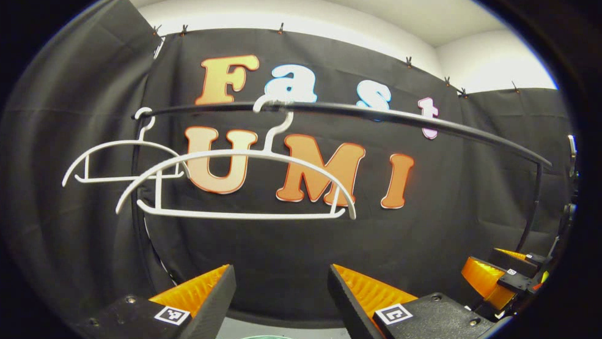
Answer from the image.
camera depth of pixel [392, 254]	0.95 metres.
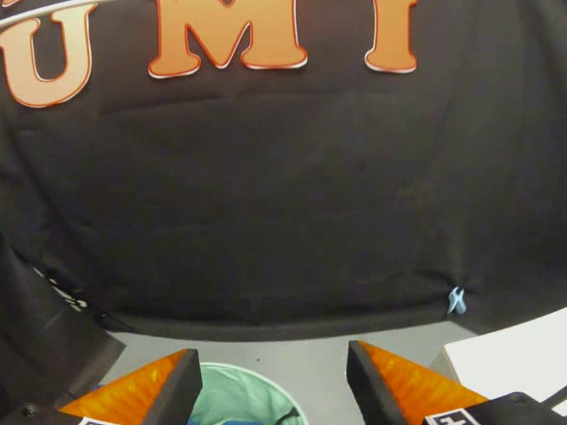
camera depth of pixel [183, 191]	0.79 metres.
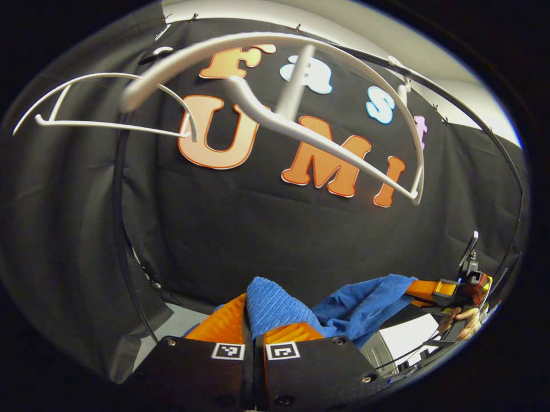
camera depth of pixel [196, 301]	0.93 metres.
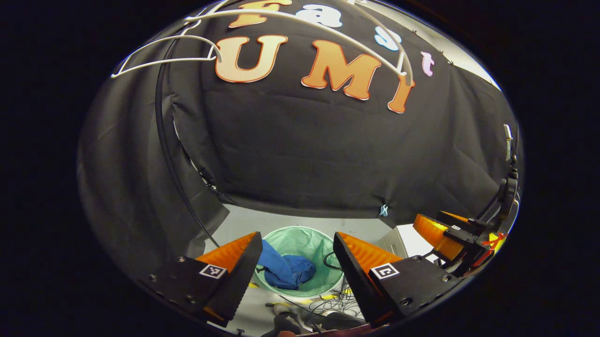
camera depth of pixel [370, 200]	1.23 metres.
